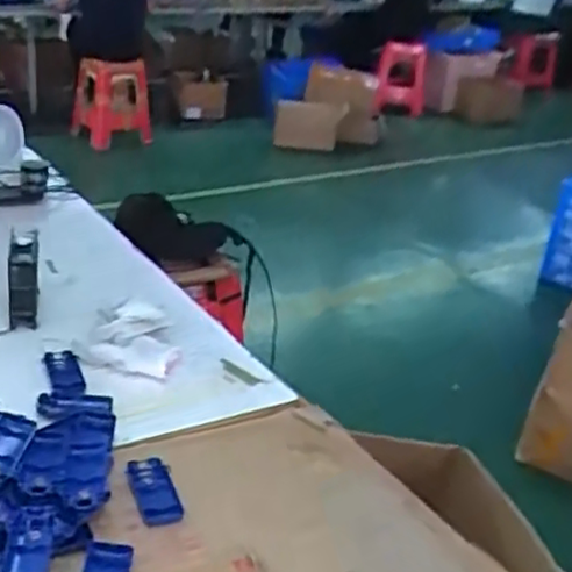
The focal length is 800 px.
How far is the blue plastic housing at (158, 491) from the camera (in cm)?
88.0
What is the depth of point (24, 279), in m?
1.15
